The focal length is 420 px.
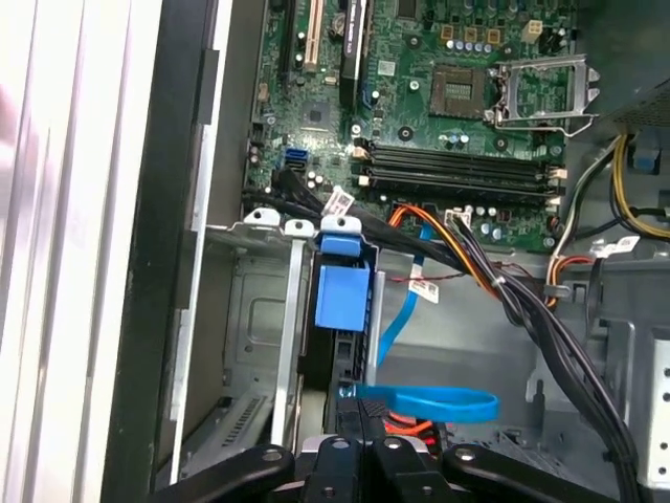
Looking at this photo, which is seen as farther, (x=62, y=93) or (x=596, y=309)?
(x=62, y=93)

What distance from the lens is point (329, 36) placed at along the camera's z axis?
0.324 m

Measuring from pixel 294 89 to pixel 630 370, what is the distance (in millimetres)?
293

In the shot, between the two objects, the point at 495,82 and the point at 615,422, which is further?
the point at 495,82

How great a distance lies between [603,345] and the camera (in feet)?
1.055

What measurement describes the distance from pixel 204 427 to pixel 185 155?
16.7cm

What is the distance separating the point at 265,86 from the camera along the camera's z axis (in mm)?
324

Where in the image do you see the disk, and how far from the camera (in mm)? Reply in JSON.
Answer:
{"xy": [340, 304], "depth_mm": 177}

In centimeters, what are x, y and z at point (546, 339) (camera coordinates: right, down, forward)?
(11.9, 4.6, 22.9)

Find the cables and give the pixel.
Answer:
[419, 288]

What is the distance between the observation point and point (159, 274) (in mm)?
162

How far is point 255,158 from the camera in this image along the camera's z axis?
1.026 ft

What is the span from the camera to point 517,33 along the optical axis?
32.7cm

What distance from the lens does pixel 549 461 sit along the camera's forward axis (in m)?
0.288

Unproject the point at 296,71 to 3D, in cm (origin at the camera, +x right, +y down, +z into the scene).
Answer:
(-2.8, -14.5, 32.6)

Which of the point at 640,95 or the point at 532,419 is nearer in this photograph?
the point at 640,95

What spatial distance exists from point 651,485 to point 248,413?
215 mm

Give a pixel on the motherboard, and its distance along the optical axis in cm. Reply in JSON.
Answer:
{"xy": [419, 63], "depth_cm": 32.7}

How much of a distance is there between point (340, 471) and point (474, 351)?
26.1cm

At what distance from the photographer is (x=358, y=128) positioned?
32.3cm
